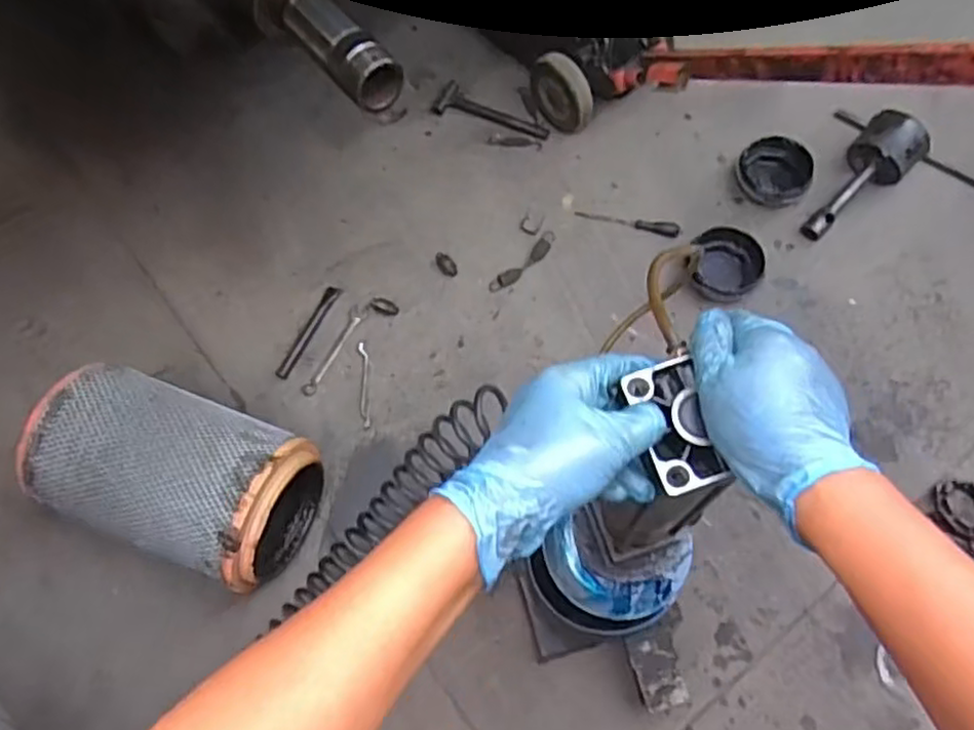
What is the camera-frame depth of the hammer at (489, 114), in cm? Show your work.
Opposite edges: (442, 89), (544, 141)
Actual span parallel to the image plane ≈ 27.3 cm
Span in pixels = √((544 - 442)² + (141 - 89)²) = 114 px
Focal length ≈ 720 px
Depth = focal length × actual span / span in pixels = 720 × 27.3 / 114 = 172.4 cm
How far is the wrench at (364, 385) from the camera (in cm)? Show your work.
Opposite edges: (363, 340), (366, 430)
Actual span parallel to the image plane ≈ 18.4 cm
Span in pixels = √((366 - 363)² + (430 - 340)²) = 90 px
Depth = focal length × actual span / span in pixels = 720 × 18.4 / 90 = 147.2 cm
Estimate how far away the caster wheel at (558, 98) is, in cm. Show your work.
Opposite edges: (560, 52), (560, 132)
Actual span parallel to the image plane ≈ 18.3 cm
Span in pixels = 132 - 52 = 80 px
Depth = focal length × actual span / span in pixels = 720 × 18.3 / 80 = 164.7 cm
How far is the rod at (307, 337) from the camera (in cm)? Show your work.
Opposite edges: (336, 287), (278, 378)
Actual span parallel to the image plane ≈ 22.8 cm
Span in pixels = √((336 - 278)² + (378 - 287)²) = 108 px
Depth = focal length × actual span / span in pixels = 720 × 22.8 / 108 = 152.0 cm
